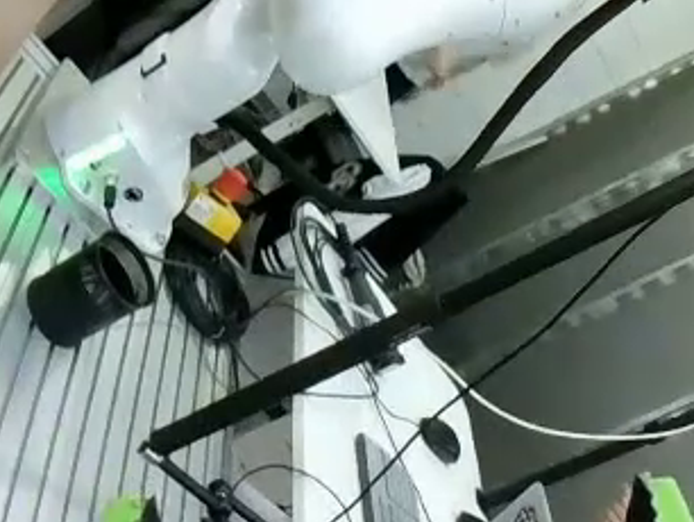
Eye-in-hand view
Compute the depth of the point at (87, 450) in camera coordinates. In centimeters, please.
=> Around 74.0cm
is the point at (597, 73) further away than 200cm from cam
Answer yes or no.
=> Yes
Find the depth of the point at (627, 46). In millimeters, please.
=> Around 3757mm
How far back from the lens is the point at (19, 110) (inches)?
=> Around 34.7in
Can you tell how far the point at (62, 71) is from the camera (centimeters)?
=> Around 97.1cm
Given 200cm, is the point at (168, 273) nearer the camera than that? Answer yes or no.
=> Yes
